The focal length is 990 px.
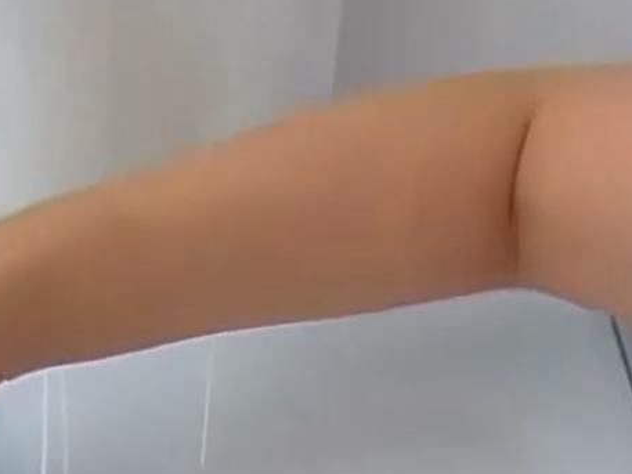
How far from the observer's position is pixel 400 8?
51.7cm

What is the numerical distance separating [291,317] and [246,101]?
0.646 ft

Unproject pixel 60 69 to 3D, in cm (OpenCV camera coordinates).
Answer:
(-12.5, -8.2, 48.0)

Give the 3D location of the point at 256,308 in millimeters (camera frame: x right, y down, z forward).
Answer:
(-22, 26, 361)

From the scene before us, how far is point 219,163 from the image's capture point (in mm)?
328

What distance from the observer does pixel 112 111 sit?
50.0 cm

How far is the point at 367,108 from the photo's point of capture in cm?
35.6

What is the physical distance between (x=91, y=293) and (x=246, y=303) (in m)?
0.06

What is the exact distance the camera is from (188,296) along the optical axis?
0.34 metres

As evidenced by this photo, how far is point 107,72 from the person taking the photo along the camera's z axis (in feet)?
1.59

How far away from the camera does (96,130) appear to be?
509 mm

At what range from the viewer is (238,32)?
50.0 cm

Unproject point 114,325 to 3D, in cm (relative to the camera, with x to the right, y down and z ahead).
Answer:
(-6.9, 3.0, 33.3)

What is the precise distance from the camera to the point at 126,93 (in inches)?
19.53
